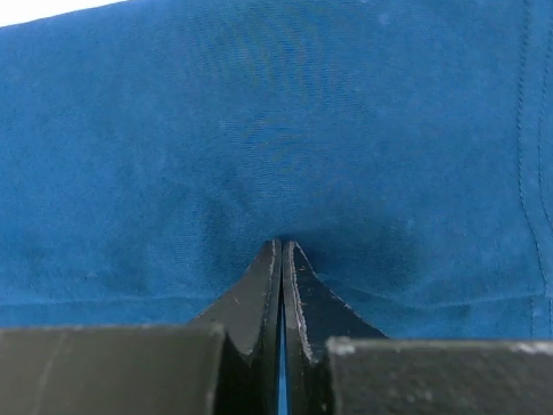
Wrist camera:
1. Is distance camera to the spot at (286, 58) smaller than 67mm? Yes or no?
No
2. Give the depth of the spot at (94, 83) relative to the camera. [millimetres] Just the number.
134
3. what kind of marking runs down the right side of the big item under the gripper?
there are lines of stitching running down the right side.
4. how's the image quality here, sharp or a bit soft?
a bit soft and grainy
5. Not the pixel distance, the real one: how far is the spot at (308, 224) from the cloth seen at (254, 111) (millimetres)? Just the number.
37
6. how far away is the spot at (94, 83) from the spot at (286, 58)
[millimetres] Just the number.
59
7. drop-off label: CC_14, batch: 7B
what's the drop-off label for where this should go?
CC_14
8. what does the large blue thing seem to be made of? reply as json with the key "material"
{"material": "fabric"}
